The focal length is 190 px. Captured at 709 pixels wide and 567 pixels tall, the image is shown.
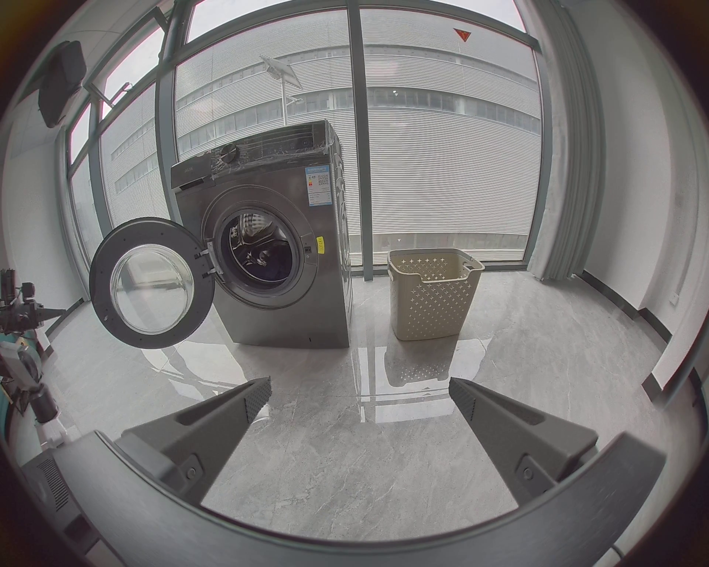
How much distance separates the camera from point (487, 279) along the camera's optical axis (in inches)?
49.97

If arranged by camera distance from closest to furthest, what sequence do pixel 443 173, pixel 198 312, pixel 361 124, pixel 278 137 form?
pixel 278 137, pixel 198 312, pixel 361 124, pixel 443 173

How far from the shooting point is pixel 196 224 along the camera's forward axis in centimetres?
55.0

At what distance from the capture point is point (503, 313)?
92.0 cm

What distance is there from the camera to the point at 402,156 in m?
1.060

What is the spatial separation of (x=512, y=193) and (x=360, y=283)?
1362mm

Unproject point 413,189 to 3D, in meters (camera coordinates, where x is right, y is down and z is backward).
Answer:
(0.388, -0.621, -1.173)

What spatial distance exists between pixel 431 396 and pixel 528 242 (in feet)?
5.256

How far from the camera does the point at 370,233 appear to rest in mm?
1173

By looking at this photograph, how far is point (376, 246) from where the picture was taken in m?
1.383

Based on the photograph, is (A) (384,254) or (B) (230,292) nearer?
(B) (230,292)

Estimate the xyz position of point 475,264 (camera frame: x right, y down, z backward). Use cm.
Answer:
(51.6, -7.8, -73.7)

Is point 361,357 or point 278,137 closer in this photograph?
point 278,137

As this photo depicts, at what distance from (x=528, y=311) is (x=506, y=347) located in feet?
1.365

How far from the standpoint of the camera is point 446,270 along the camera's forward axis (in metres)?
0.908

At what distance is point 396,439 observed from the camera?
1.553 ft

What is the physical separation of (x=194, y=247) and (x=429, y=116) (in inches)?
55.56

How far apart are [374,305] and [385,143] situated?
1001mm

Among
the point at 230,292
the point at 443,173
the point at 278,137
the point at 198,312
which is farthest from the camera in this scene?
the point at 443,173

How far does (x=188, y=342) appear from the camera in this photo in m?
0.846

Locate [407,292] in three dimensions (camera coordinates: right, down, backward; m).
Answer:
(0.197, 0.037, -0.698)

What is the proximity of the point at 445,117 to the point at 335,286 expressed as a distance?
4.125 ft

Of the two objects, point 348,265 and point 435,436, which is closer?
point 435,436
